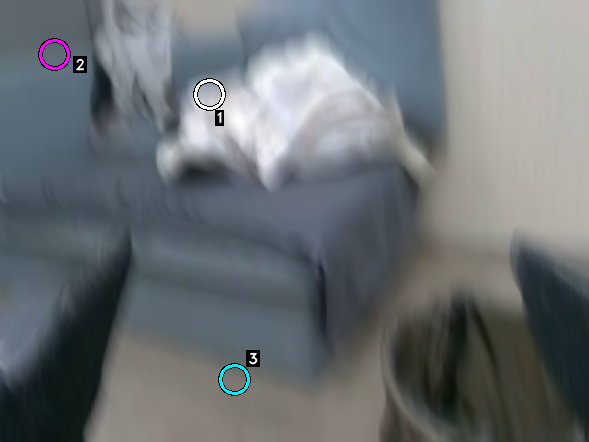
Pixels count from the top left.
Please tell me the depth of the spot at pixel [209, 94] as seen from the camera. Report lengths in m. About 1.39 m
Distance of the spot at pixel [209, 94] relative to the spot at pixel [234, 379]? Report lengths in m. About 0.68 m
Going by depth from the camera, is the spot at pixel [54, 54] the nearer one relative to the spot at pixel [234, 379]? No
